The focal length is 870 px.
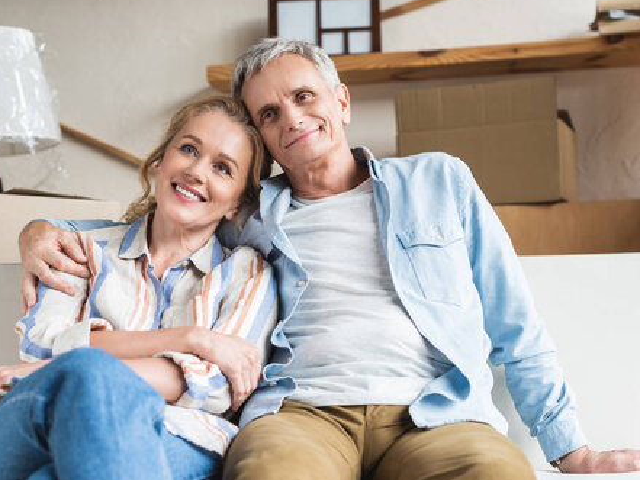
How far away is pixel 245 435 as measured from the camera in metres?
1.13

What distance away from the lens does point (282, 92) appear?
1.43 m

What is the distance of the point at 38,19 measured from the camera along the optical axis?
119 inches

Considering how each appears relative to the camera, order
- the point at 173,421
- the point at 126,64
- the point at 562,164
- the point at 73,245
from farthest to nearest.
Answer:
the point at 126,64, the point at 562,164, the point at 73,245, the point at 173,421

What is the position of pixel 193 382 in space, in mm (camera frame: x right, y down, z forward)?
(-167, 188, 1141)

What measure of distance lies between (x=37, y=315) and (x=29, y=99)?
1410 mm

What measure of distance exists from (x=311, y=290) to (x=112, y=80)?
6.20 feet

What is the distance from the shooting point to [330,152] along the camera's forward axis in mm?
1440

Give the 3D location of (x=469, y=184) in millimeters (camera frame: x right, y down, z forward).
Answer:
(241, -89, 1409)

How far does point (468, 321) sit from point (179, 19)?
2001 millimetres

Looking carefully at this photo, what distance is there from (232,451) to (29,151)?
177 centimetres

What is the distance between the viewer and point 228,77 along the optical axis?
2709mm

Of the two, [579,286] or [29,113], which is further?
[29,113]

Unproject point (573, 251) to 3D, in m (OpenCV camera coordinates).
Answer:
(0.72, 0.03, 2.49)

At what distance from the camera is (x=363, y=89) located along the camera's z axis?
2876 millimetres

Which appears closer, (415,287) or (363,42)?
(415,287)

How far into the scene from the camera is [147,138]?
295 centimetres

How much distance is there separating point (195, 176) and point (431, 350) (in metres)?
0.44

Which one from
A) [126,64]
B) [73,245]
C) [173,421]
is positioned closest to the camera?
[173,421]

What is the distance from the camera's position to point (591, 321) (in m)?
1.41

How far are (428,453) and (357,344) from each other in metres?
0.23

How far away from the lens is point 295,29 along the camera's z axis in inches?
110

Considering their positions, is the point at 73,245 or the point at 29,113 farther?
the point at 29,113
